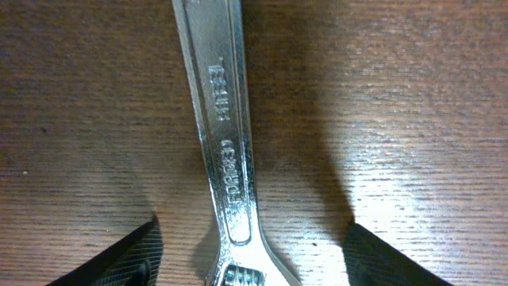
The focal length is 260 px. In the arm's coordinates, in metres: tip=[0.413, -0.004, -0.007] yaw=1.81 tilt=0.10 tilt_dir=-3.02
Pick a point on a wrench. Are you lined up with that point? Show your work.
Wrench: at (226, 160)
Spot straight below the gripper: (251, 236)
Error right in the image ≈ -0.008 m
Error up in the image ≈ 0.032 m
Image right, in the arm's axes = (cos(yaw), sin(yaw)) = (cos(1.81), sin(1.81)) = (-0.237, 0.972)
Image up, in the arm's axes = (-sin(yaw), cos(yaw)) = (-0.972, -0.237)
Move = error right × image right + error up × image up = -0.008 × (-0.237, 0.972) + 0.032 × (-0.972, -0.237) = (-0.029, -0.015) m
New position = tip + move = (0.413, -0.004) + (-0.029, -0.015) = (0.384, -0.019) m
Distance to move = √((-0.029)² + (-0.015)²) = 0.033 m
Lined up (within 0.02 m)? 0.033 ≥ 0.02, so no
